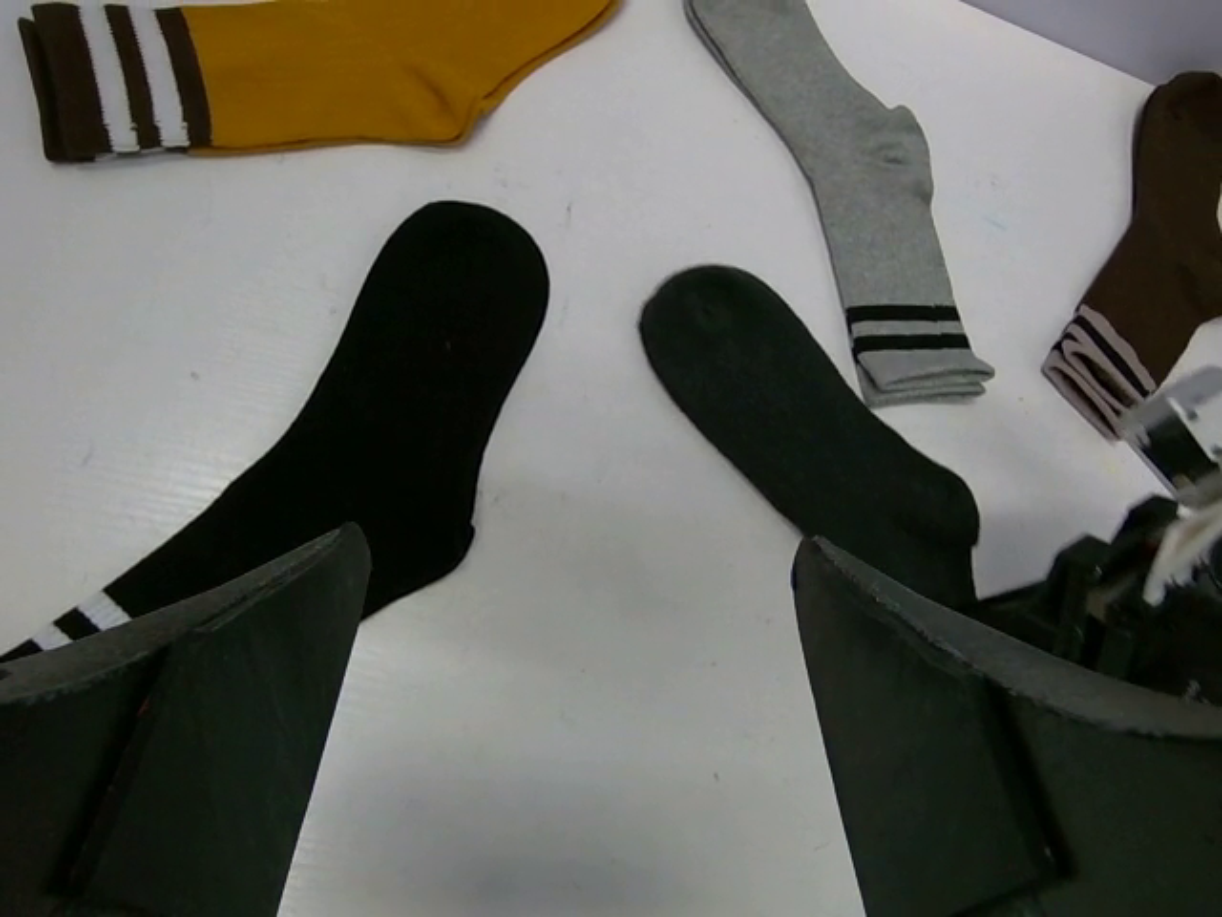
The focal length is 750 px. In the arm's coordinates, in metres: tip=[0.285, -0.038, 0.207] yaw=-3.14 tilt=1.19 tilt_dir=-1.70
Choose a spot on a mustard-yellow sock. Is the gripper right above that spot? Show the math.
Mustard-yellow sock: at (281, 75)
Going straight down, the gripper lands at: (460, 624)
Offset right in the picture ≈ -0.107 m
Offset up in the picture ≈ 0.255 m
Picture right, in the arm's axes = (cos(yaw), sin(yaw)) = (cos(-3.14), sin(-3.14)) = (-1.000, -0.002)
Picture up, in the arm's axes = (-sin(yaw), cos(yaw)) = (0.002, -1.000)
Move = offset right × picture right + offset up × picture up = -0.107 × (-1.000, -0.002) + 0.255 × (0.002, -1.000) = (0.108, -0.255) m
Target = tip + move = (0.285, -0.038) + (0.108, -0.255) = (0.393, -0.293) m
Distance to move = √(0.108² + (-0.255)²) = 0.277 m
Lined up (within 0.02 m)? 0.277 ≥ 0.02, so no
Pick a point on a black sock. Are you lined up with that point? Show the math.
Black sock: at (736, 358)
Going straight down, the gripper lands at: (460, 624)
Offset right in the picture ≈ 0.132 m
Offset up in the picture ≈ 0.142 m
Picture right, in the arm's axes = (cos(yaw), sin(yaw)) = (cos(-3.14), sin(-3.14)) = (-1.000, -0.002)
Picture up, in the arm's axes = (-sin(yaw), cos(yaw)) = (0.002, -1.000)
Move = offset right × picture right + offset up × picture up = 0.132 × (-1.000, -0.002) + 0.142 × (0.002, -1.000) = (-0.132, -0.142) m
Target = tip + move = (0.285, -0.038) + (-0.132, -0.142) = (0.153, -0.180) m
Distance to move = √((-0.132)² + (-0.142)²) = 0.194 m
Lined up (within 0.02 m)? 0.194 ≥ 0.02, so no
